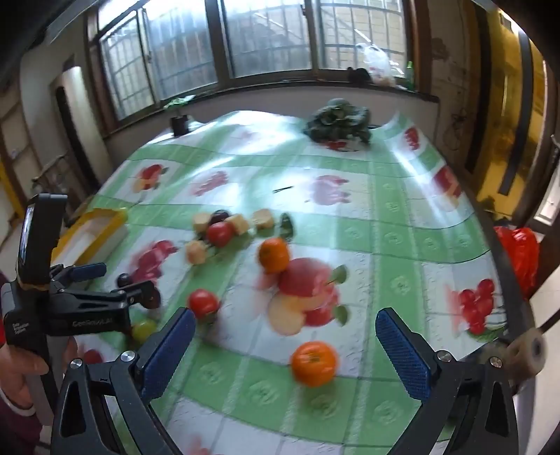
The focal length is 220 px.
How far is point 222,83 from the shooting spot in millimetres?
1149

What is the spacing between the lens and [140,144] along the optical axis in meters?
1.424

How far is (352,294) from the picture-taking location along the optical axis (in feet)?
0.656

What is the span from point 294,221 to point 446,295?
8.28 inches

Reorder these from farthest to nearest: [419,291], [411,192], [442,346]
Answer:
[411,192]
[419,291]
[442,346]

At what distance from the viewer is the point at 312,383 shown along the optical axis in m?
0.134

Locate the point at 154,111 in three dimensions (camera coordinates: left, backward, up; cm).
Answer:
(106.4, -130.1, 115.4)

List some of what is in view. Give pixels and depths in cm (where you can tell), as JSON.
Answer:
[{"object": "windows", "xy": [266, 42]}, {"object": "orange", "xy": [314, 362], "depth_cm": 13.5}, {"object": "tomato", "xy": [203, 303], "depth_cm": 18.1}]

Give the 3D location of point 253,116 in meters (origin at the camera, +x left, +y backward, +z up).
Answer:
(0.083, -0.553, 0.395)

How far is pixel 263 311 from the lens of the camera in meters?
0.199

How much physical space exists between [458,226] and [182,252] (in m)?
0.373

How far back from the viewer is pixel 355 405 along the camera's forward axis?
129 mm

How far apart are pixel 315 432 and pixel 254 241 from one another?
0.707 feet

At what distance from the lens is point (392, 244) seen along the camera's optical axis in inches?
9.29

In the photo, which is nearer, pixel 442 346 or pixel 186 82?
pixel 442 346

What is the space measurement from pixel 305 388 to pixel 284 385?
1.7 cm

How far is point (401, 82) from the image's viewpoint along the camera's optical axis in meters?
0.865

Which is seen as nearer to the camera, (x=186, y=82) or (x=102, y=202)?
(x=102, y=202)
